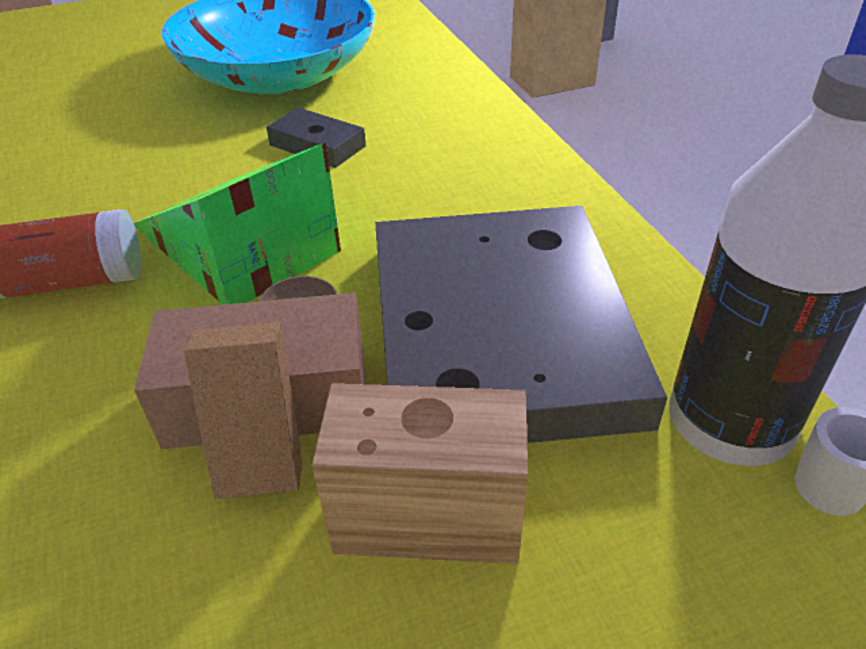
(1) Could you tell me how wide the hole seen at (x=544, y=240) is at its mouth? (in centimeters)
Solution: ~2.3 centimeters.
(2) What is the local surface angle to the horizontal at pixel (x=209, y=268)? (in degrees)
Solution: ~90 degrees.
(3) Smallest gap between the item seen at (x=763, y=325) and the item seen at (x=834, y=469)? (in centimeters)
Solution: ~0.7 centimeters.
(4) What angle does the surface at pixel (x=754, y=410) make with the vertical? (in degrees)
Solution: ~0 degrees.
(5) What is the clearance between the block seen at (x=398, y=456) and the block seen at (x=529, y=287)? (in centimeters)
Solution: ~1.3 centimeters.
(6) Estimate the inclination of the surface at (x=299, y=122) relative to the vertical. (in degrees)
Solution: ~90 degrees.
